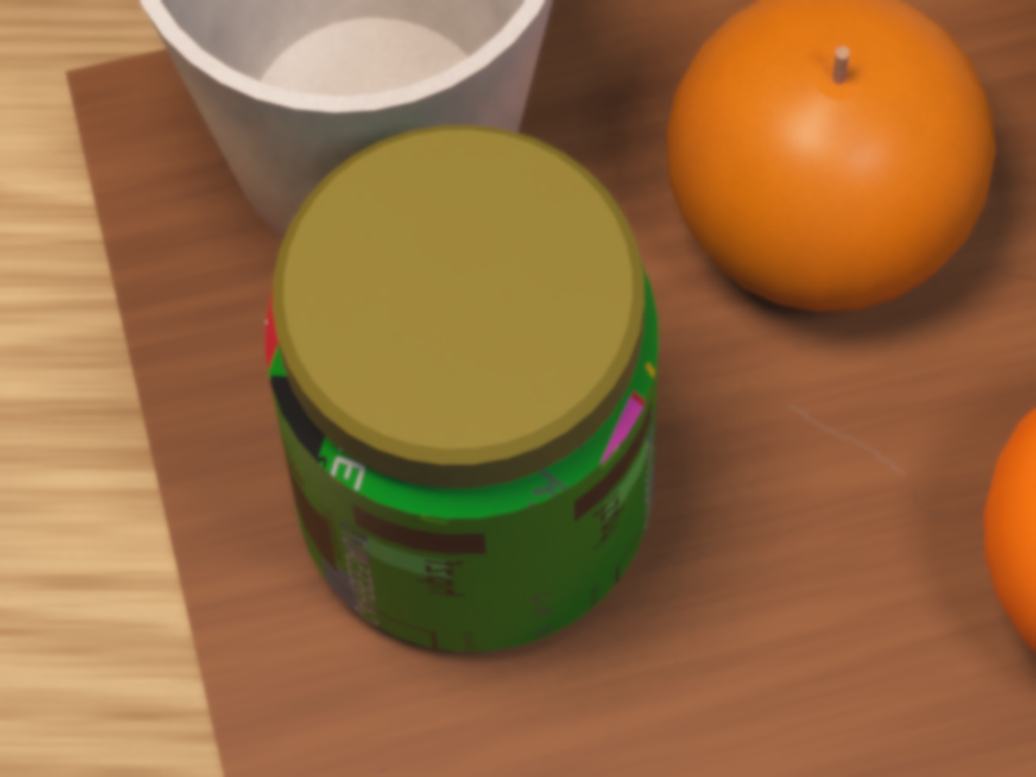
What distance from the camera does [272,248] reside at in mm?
738

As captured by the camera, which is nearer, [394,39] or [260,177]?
[260,177]

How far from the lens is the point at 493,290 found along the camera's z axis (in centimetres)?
62.8

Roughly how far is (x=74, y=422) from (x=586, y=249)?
13.9 cm

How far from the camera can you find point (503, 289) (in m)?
0.63

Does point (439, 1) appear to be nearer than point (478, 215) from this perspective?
No

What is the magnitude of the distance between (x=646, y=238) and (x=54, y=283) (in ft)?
0.38

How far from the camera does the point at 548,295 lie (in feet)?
2.06

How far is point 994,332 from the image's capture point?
728 millimetres

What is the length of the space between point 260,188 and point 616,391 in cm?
11.2

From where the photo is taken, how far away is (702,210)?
700mm

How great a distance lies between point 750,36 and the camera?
2.283 feet

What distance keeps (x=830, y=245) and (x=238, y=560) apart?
0.13 m

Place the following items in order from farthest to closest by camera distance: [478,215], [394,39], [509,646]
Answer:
[394,39], [509,646], [478,215]

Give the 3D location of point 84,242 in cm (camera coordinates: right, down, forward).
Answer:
(-8.6, -2.9, 74.0)

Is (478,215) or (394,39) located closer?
(478,215)

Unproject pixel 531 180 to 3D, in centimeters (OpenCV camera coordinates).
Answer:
(0.2, -3.5, 63.6)

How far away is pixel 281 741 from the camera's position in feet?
2.29

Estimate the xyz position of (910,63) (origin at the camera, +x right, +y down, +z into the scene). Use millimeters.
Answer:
(72, -60, 690)

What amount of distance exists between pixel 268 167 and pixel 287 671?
0.10 metres

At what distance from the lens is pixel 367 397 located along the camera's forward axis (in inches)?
24.46

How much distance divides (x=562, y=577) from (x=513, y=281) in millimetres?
70

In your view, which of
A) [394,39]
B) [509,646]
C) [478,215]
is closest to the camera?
[478,215]
